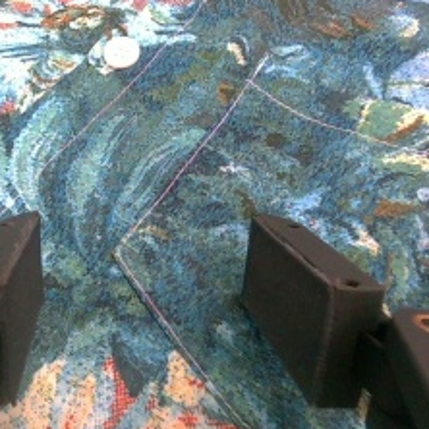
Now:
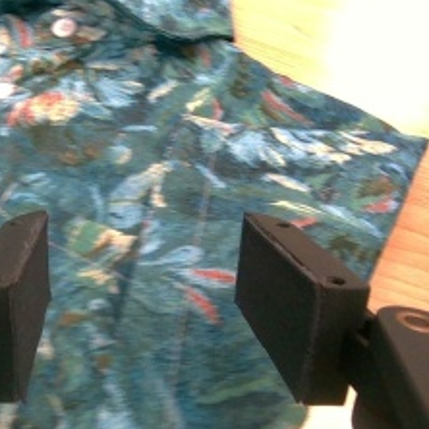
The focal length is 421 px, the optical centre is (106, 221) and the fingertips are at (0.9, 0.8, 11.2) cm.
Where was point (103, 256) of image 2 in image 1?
[416, 139]
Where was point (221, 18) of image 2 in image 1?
out of view
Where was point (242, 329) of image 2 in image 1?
out of view
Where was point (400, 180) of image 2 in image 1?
out of view
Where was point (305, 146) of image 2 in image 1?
out of view
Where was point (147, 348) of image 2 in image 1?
out of view
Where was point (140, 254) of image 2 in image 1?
out of view
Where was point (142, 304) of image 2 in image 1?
out of view
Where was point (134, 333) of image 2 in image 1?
out of view
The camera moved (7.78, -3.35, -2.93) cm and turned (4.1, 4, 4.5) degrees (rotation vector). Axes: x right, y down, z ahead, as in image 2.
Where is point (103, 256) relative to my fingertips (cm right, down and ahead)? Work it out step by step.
Same point in image 1: (416, 139)
Lens distortion: small
With the camera's turn undone = (416, 139) rotated by (-4.1, -4, -4.5) degrees = (364, 151)
Parallax in x = 364 - 103 = 261 px
Pixels from centre = 364 - 106 = 258 px
Depth = (focal length × move right - pixels from centre × move ahead) / parallax = (421 × 7.78 - 258 × (-2.93)) / 261 = (3275.38 - (-755.94)) / 261 = 4031.32 / 261 = 15.4 cm
Right of the camera = (x - centre x) × depth / focal length = (103 - 106) × 15.4 / 421 = -0.1 cm
Down from the camera = (y - centre y) × depth / focal length = (256 - 221) × 15.4 / 421 = 1.3 cm
Offset = (right, down, depth) - fingertips = (-0.1, 1.3, 15.4) - (0.9, 0.8, 11.2) = (-1.0, 0.5, 4.2) cm
Between the fingers? no
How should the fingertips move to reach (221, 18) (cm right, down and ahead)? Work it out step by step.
Same point in image 1: out of view, so can't triangulate
Depth by eye ≈ 21.3 cm
Right of the camera ≈ 5.9 cm
Down from the camera ≈ -10.4 cm
Offset = (right, down, depth) - fingertips = (5.9, -10.4, 21.3) - (0.9, 0.8, 11.2) = (5.0, -11.2, 10.1) cm
Between the fingers? no
